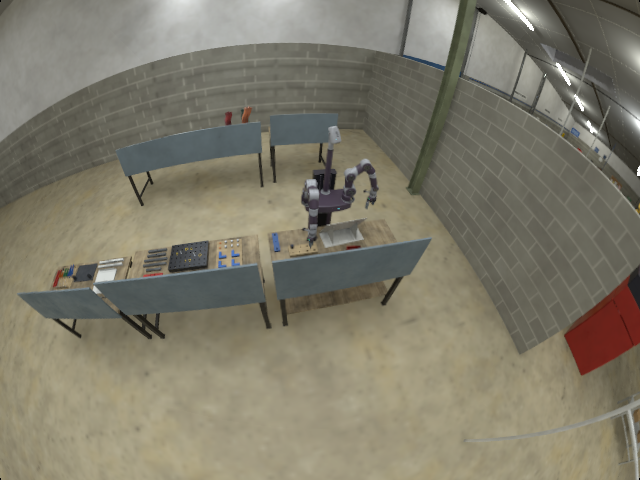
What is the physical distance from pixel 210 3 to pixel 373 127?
5169 mm

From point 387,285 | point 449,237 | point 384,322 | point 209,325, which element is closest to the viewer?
point 209,325

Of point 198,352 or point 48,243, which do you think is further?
point 48,243

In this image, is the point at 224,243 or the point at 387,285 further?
the point at 387,285

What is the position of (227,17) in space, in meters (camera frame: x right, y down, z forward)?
(-2.018, -4.853, 3.359)

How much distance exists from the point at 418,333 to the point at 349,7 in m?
6.664

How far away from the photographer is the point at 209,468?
137.8 centimetres

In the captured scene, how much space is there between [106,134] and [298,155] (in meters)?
5.484

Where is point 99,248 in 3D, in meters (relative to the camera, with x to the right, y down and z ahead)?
(-3.809, 0.147, 2.916)

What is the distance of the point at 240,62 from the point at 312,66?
1733 millimetres

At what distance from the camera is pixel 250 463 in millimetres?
1498

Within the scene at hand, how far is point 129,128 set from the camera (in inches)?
175.24

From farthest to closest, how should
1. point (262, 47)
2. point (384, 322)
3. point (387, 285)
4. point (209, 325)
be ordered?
point (262, 47) > point (387, 285) > point (384, 322) > point (209, 325)

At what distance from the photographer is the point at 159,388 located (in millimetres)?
1834

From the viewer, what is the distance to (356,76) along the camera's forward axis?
17.027 ft

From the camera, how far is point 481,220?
3.013 m

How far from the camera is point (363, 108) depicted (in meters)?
5.951

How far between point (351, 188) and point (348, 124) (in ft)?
16.650

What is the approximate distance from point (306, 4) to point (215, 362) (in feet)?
22.164

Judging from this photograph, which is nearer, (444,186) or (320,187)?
(320,187)

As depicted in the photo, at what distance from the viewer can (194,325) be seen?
7.898 ft

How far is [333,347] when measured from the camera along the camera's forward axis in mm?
2422

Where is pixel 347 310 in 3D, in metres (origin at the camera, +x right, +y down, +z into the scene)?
(0.324, 0.830, 2.737)
